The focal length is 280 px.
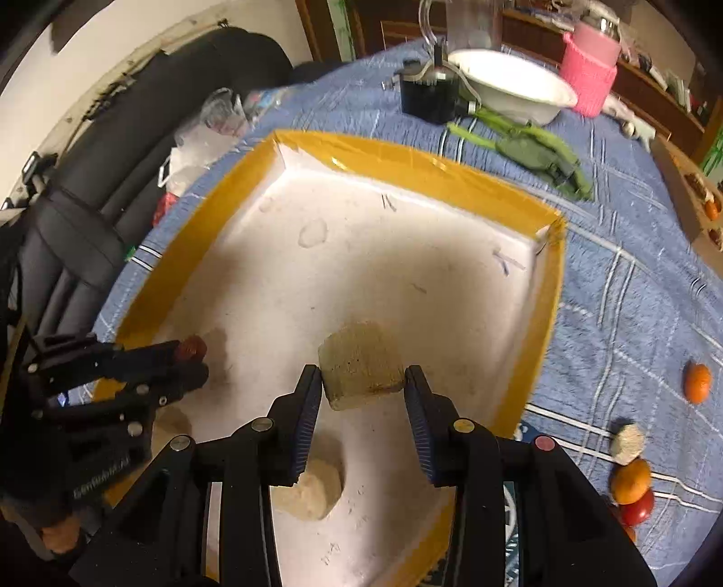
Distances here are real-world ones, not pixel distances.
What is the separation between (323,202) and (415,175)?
72mm

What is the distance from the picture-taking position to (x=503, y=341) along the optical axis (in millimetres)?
146

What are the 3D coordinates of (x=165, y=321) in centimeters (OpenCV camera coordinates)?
(-15.0, 1.6, 17.8)

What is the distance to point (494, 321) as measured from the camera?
0.496 feet

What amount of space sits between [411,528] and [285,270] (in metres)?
0.180

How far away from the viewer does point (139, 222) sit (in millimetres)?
599

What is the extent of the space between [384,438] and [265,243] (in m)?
0.154

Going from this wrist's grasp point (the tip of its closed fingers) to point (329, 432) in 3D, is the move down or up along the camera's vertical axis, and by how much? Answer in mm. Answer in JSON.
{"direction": "down", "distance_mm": 36}

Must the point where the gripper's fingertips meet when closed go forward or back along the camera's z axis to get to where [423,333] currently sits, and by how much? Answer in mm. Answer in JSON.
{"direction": "forward", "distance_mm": 26}

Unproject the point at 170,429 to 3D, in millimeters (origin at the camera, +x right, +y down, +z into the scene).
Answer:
(-136, 92, 150)

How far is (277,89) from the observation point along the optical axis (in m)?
0.597

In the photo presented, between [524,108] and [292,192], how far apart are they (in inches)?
9.26

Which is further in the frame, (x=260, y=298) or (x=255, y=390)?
(x=260, y=298)

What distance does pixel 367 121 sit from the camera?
0.726ft

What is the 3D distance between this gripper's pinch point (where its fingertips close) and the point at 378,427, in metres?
0.035

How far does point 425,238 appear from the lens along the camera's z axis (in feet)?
0.583

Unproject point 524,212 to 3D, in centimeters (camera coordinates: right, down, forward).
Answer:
(10.3, -5.5, 14.4)

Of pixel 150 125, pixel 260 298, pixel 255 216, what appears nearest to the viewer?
pixel 260 298

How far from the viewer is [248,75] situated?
660mm

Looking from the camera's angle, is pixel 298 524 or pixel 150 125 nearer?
pixel 298 524

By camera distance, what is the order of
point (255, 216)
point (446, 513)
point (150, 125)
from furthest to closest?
1. point (150, 125)
2. point (255, 216)
3. point (446, 513)

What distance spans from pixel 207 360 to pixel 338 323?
95 mm

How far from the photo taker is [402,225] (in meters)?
0.184

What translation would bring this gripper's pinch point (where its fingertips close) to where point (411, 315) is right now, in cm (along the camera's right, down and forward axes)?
(2.9, -2.8, 3.1)

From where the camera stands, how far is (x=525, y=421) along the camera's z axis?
0.127m

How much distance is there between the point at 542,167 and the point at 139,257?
36.8 cm

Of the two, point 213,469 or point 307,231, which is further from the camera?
point 307,231
